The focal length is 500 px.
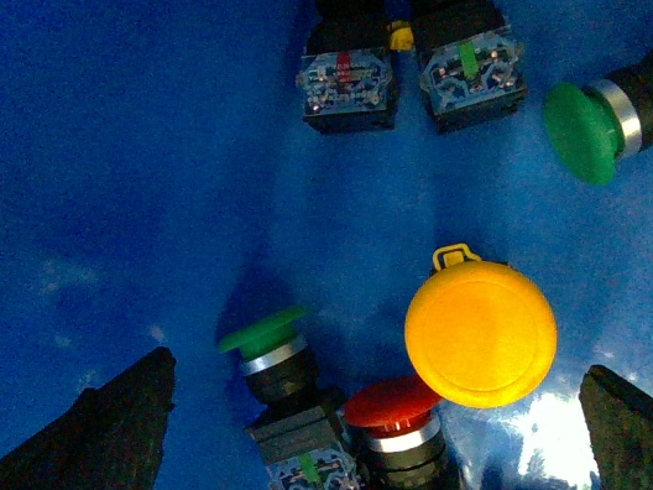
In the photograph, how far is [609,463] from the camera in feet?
0.290

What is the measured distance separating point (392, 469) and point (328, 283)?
0.254ft

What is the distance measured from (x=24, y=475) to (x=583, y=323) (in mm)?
184

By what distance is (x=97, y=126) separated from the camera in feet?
0.784

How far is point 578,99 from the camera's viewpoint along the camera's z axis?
161 mm

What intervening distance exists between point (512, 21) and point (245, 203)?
13.3 centimetres

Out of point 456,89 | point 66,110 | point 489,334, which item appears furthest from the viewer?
point 66,110

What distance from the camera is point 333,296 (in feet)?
0.689

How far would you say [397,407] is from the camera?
17.1 cm

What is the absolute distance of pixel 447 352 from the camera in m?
0.133

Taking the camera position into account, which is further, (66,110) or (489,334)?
(66,110)

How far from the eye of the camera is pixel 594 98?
0.164m

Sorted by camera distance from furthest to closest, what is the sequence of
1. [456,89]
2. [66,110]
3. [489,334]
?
[66,110] > [456,89] > [489,334]

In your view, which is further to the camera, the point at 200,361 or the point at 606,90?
the point at 200,361

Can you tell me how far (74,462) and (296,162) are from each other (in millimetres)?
165

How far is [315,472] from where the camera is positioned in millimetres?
184

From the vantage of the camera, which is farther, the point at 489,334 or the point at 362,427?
the point at 362,427

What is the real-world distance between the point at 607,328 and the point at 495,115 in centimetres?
9.2

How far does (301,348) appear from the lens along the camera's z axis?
19.6 centimetres

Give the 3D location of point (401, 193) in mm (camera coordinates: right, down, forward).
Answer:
(31, -21, 207)

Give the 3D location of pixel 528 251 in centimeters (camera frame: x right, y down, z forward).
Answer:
(8.0, 0.3, 19.3)

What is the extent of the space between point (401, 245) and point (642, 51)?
0.384 feet

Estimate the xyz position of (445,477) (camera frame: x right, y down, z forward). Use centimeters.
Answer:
(4.5, 8.8, 18.3)
